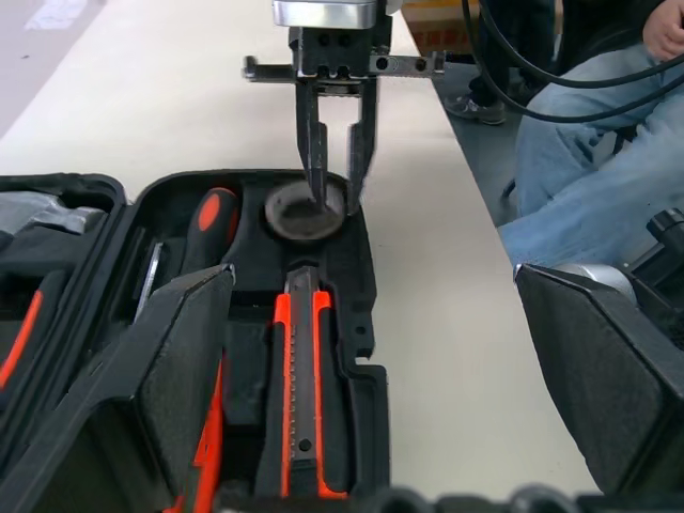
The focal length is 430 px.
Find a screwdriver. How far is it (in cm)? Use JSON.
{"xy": [212, 229], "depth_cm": 24.7}
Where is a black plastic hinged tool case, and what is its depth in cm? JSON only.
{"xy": [108, 398], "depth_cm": 5.6}
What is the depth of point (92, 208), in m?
0.262
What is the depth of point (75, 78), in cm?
43.5
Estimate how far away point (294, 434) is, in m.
0.172
